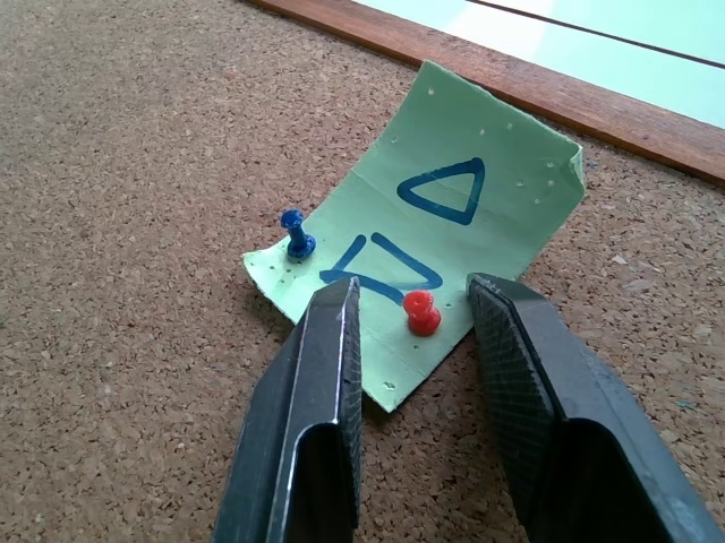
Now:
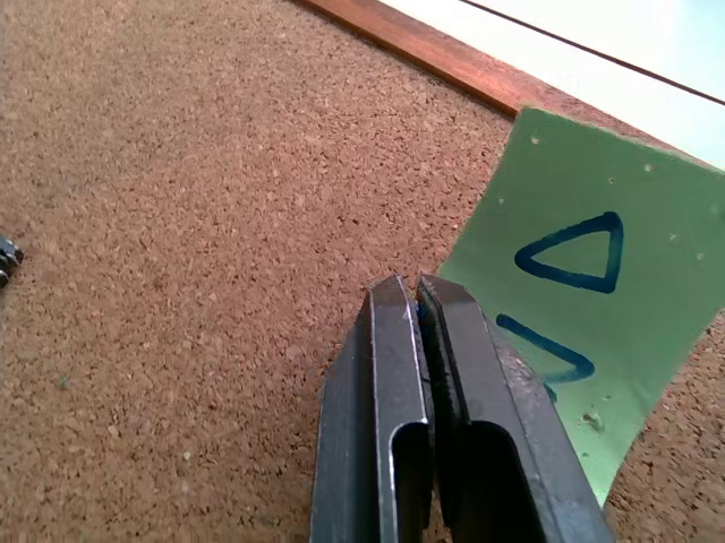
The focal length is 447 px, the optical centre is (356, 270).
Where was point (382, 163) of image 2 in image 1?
[281, 112]
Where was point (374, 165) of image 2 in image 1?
[274, 115]
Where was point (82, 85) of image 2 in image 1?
[15, 81]
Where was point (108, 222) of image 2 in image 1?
[40, 190]
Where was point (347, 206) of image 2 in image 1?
[250, 151]
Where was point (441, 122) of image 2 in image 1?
[335, 72]
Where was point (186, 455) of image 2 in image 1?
[108, 364]
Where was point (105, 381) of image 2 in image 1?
[39, 317]
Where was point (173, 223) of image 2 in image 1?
[98, 184]
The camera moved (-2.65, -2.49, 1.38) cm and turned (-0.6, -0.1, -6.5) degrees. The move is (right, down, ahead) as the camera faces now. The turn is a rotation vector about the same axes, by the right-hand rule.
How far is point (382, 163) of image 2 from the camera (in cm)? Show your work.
Match in image 1: (281, 112)
Lens distortion: small
Corrected for the turn = (281, 112) rotated by (0.6, 0.1, 6.5) degrees = (300, 99)
Parallax in x = 300 - 382 = -82 px
Pixels from centre = 300 - 356 = -56 px
Depth = (focal length * move right - pixels from centre * move ahead) / parallax = (447 * (-2.65) - (-56) * 1.38) / (-82) = (-1184.55 - (-77.28)) / (-82) = -1107.27 / (-82) = 13.5 cm
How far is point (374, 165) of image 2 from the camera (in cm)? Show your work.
Match in image 1: (274, 115)
Lens distortion: small
Corrected for the turn = (274, 115) rotated by (0.6, 0.1, 6.5) degrees = (293, 102)
Parallax in x = 293 - 374 = -81 px
Pixels from centre = 293 - 356 = -63 px
Depth = (focal length * move right - pixels from centre * move ahead) / parallax = (447 * (-2.65) - (-63) * 1.38) / (-81) = (-1184.55 - (-86.94)) / (-81) = -1097.61 / (-81) = 13.6 cm
